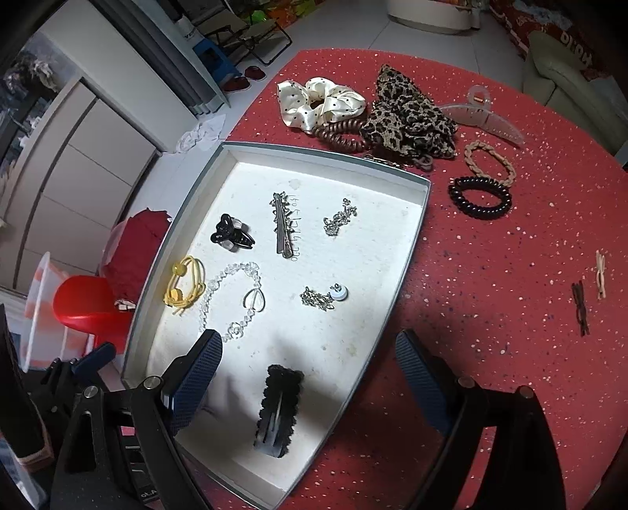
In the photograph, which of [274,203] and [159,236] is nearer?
[274,203]

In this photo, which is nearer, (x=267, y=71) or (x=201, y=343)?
(x=201, y=343)

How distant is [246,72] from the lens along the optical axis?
1175 millimetres

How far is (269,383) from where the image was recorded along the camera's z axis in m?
0.171

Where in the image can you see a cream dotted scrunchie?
[322,100]

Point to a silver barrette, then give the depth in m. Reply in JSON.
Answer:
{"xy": [283, 225], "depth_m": 0.201}

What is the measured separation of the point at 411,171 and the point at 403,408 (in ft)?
0.657

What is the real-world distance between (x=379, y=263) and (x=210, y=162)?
0.194m

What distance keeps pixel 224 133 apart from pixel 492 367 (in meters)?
1.397

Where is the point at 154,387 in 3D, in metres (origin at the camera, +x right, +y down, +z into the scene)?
(-0.057, 0.045, 0.068)

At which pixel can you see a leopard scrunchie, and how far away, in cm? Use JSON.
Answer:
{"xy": [408, 117], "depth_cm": 17.0}

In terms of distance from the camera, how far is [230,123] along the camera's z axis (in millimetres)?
1120

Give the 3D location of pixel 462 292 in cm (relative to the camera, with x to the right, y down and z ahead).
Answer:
(12.0, 1.9, 15.8)

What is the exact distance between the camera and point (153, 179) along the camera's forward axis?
3.902 feet

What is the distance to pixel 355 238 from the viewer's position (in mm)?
187

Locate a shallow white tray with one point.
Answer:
(415, 243)

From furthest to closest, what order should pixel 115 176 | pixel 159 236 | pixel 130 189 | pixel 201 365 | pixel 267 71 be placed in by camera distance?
pixel 267 71, pixel 130 189, pixel 115 176, pixel 159 236, pixel 201 365

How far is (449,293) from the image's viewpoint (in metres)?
0.161

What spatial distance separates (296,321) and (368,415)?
0.308 ft

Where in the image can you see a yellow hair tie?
(184, 284)

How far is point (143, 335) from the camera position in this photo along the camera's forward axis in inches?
8.30

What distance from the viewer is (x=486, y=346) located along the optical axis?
14.2cm

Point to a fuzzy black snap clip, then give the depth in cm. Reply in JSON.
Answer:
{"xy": [278, 408], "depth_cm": 16.5}
